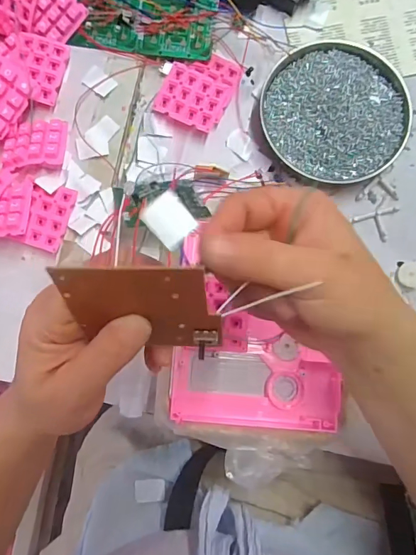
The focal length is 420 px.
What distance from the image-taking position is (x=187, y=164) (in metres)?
0.40

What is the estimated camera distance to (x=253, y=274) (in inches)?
7.67

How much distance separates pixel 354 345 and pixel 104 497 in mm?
315

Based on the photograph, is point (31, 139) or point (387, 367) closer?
point (387, 367)

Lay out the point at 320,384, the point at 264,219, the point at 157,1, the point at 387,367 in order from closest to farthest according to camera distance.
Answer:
the point at 264,219, the point at 387,367, the point at 320,384, the point at 157,1

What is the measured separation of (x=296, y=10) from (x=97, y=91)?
8.52 inches

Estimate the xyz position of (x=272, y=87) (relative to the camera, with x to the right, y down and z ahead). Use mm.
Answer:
(61, -181, 396)

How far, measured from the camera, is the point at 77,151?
385 mm

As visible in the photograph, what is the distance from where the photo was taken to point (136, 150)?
395mm

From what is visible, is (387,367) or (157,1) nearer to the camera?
(387,367)

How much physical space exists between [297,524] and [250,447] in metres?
0.10

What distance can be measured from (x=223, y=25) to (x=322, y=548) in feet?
1.58

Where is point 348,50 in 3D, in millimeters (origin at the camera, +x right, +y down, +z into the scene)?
(133, -215, 399)

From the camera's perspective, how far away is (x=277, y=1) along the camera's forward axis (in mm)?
412

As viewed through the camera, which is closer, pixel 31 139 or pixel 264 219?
pixel 264 219

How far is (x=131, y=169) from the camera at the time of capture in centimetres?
38.9

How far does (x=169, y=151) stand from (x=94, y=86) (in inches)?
3.74

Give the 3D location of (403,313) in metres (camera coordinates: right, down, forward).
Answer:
(0.103, 0.019, 0.225)

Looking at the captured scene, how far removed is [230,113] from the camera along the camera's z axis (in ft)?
1.33

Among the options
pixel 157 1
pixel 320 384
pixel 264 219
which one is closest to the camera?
pixel 264 219

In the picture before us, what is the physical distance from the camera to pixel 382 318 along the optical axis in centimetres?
21.6

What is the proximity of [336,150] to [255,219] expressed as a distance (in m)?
0.22

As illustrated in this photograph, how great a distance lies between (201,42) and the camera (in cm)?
39.6
